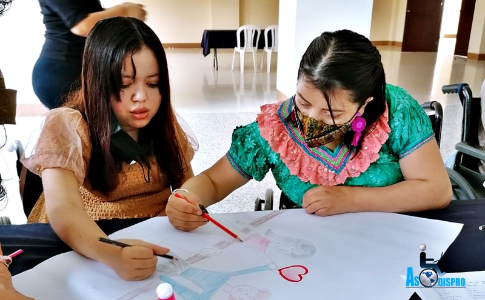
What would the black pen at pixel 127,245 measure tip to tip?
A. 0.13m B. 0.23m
A.
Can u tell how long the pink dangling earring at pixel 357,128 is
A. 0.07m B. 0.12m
A.
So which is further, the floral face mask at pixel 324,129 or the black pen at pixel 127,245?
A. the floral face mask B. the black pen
A.
